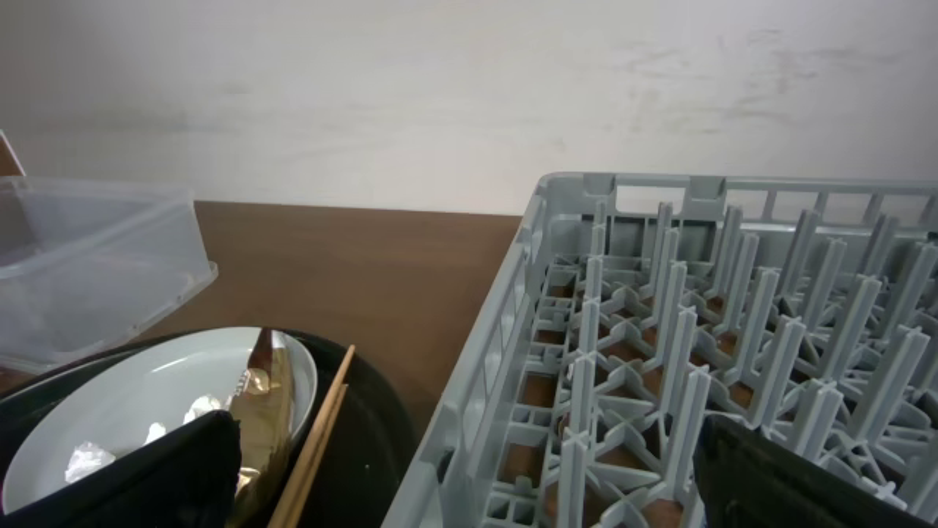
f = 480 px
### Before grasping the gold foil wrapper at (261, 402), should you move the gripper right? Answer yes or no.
No

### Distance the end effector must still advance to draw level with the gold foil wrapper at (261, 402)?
About 0.17 meters.

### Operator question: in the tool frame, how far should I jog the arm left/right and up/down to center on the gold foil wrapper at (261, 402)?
Left: 0.13 meters and down: 0.14 meters.

